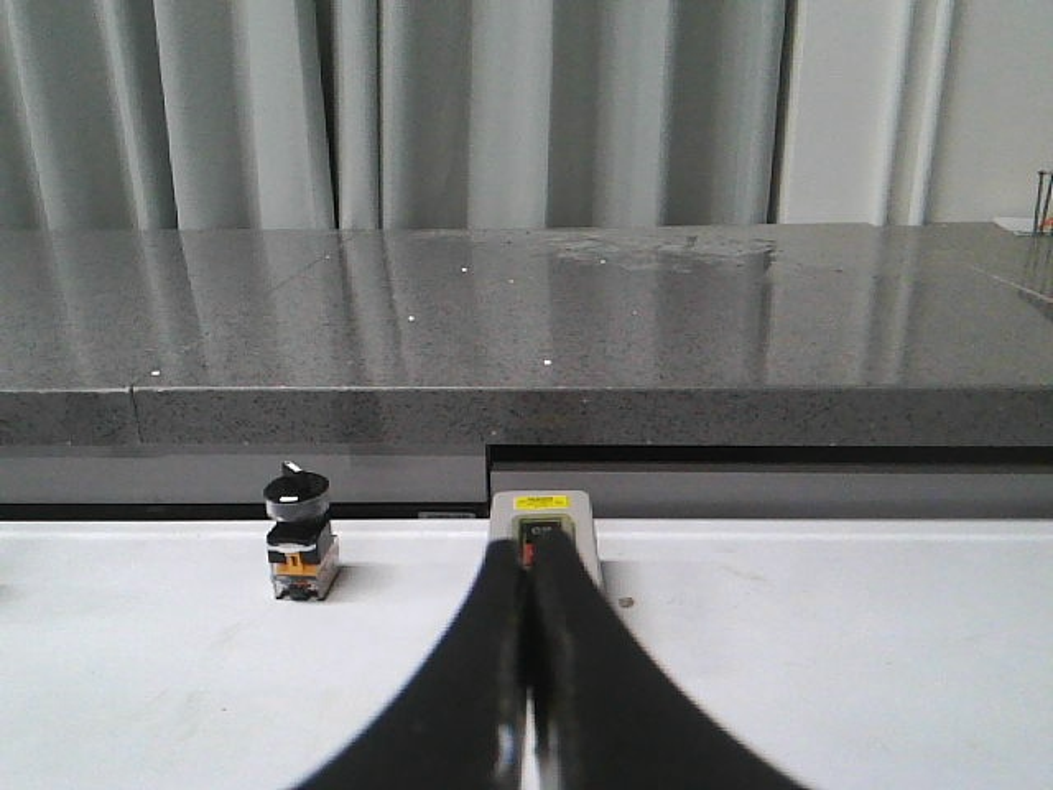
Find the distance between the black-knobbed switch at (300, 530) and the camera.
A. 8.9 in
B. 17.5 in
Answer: B
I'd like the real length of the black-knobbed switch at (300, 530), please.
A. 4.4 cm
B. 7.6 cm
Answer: B
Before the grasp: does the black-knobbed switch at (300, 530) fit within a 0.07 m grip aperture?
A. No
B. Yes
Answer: B
